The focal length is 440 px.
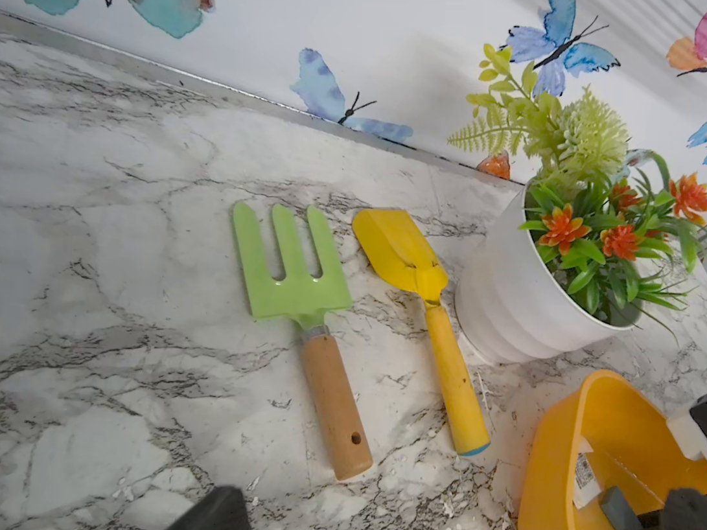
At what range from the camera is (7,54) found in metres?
0.332

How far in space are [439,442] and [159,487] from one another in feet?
0.559

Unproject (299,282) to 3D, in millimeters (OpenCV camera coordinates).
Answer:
(-34, 11, 325)

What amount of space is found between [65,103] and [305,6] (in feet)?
0.586

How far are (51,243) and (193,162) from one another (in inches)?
3.88

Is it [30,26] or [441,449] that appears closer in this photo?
[441,449]

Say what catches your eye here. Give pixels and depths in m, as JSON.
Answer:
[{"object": "box wall", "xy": [557, 507], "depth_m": 0.248}]

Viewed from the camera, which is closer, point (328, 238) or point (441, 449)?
point (441, 449)

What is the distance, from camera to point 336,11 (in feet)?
1.222

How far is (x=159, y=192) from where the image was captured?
1.064 feet

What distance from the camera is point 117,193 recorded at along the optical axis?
31.3 centimetres

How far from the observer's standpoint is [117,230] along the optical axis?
301 mm

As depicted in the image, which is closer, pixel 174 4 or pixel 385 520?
pixel 385 520

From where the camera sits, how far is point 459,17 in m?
0.376

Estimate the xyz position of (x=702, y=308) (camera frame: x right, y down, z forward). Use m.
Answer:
(0.561, 0.067, 0.599)

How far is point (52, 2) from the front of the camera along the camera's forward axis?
366 mm

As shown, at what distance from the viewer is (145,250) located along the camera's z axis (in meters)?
0.302

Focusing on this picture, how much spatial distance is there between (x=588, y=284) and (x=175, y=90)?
340 mm
